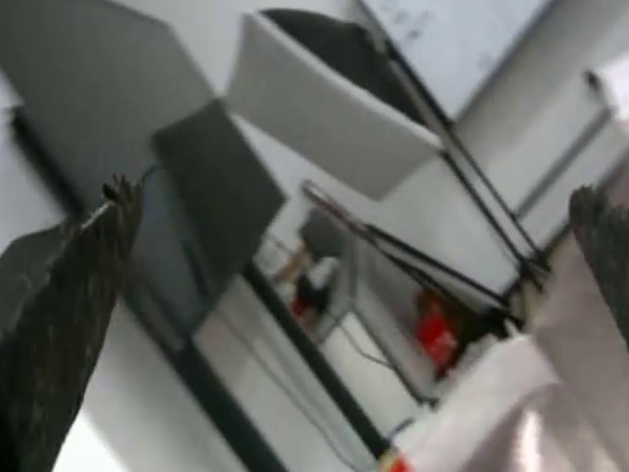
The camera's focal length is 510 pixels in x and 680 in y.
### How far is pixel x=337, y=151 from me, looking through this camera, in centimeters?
183 cm

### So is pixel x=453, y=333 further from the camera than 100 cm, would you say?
yes

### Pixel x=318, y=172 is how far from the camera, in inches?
115 in

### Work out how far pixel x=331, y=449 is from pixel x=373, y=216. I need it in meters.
1.73 m

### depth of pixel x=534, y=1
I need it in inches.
99 in

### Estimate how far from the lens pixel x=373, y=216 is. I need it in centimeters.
295 cm

